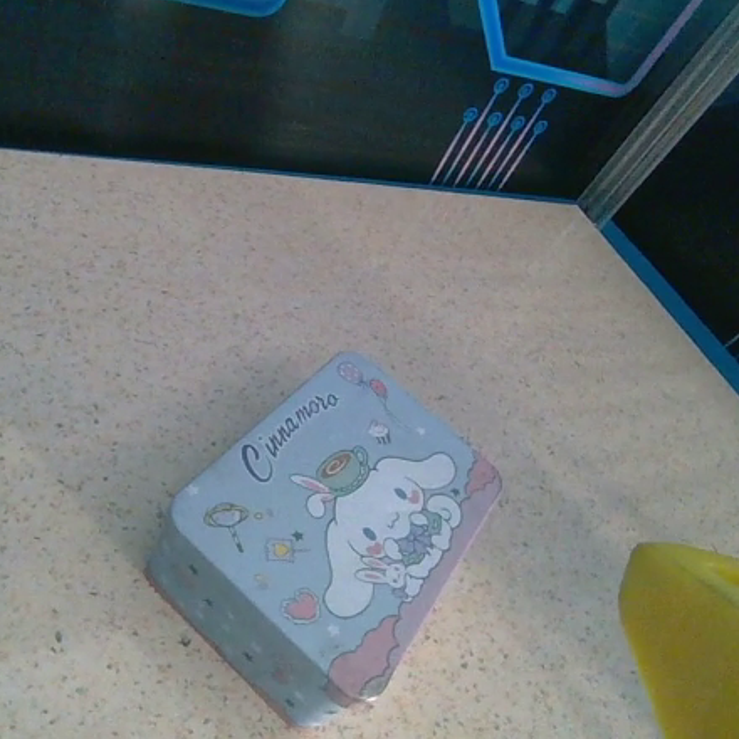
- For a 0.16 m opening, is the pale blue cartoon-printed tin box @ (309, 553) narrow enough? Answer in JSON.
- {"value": true}
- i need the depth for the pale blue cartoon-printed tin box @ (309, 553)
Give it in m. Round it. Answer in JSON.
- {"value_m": 0.32}
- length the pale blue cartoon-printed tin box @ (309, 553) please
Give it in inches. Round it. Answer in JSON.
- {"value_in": 7}
